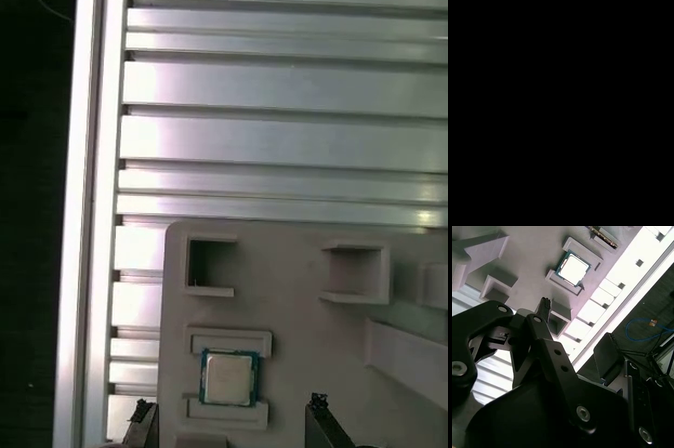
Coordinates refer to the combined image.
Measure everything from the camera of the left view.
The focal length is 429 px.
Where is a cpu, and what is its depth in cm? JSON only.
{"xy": [229, 377], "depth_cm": 28.2}
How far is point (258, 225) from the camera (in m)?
0.301
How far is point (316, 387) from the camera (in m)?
0.295
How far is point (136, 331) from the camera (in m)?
0.306
